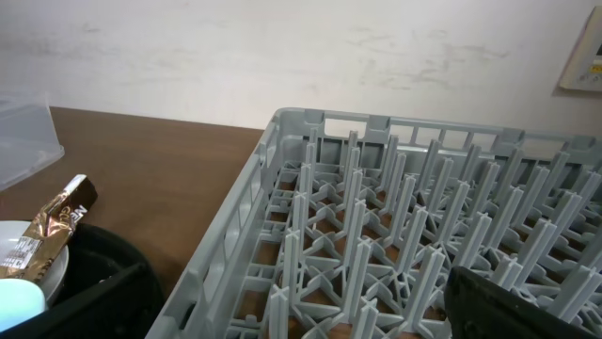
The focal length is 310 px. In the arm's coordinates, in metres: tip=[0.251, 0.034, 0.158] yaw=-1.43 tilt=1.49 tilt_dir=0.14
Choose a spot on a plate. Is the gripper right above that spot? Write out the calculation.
Plate: at (13, 229)
Going straight down, the gripper lands: below the picture
Error right in the picture ≈ -0.292 m
Error up in the picture ≈ 0.177 m
Picture right, in the arm's axes = (cos(yaw), sin(yaw)) = (cos(-1.43), sin(-1.43)) = (0.140, -0.990)
Picture up, in the arm's axes = (-sin(yaw), cos(yaw)) = (0.990, 0.140)
Move = error right × picture right + error up × picture up = -0.292 × (0.140, -0.990) + 0.177 × (0.990, 0.140) = (0.134, 0.314) m
Target = tip + move = (0.251, 0.034) + (0.134, 0.314) = (0.385, 0.348) m
Distance to move = √(0.134² + 0.314²) = 0.341 m
Lined up (within 0.02 m)? 0.341 ≥ 0.02, so no
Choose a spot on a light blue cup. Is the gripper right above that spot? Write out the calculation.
Light blue cup: at (22, 295)
Going straight down, the gripper lands: below the picture
Error right in the picture ≈ -0.165 m
Error up in the picture ≈ 0.057 m
Picture right, in the arm's axes = (cos(yaw), sin(yaw)) = (cos(-1.43), sin(-1.43)) = (0.140, -0.990)
Picture up, in the arm's axes = (-sin(yaw), cos(yaw)) = (0.990, 0.140)
Move = error right × picture right + error up × picture up = -0.165 × (0.140, -0.990) + 0.057 × (0.990, 0.140) = (0.033, 0.171) m
Target = tip + move = (0.251, 0.034) + (0.033, 0.171) = (0.284, 0.205) m
Distance to move = √(0.033² + 0.171²) = 0.174 m
Lined up (within 0.02 m)? 0.174 ≥ 0.02, so no
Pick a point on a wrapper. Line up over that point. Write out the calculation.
Wrapper: at (25, 264)
Going straight down, the gripper lands: below the picture
Error right in the picture ≈ -0.238 m
Error up in the picture ≈ 0.127 m
Picture right, in the arm's axes = (cos(yaw), sin(yaw)) = (cos(-1.43), sin(-1.43)) = (0.140, -0.990)
Picture up, in the arm's axes = (-sin(yaw), cos(yaw)) = (0.990, 0.140)
Move = error right × picture right + error up × picture up = -0.238 × (0.140, -0.990) + 0.127 × (0.990, 0.140) = (0.092, 0.253) m
Target = tip + move = (0.251, 0.034) + (0.092, 0.253) = (0.343, 0.287) m
Distance to move = √(0.092² + 0.253²) = 0.269 m
Already lined up (within 0.02 m)? 0.269 ≥ 0.02, so no
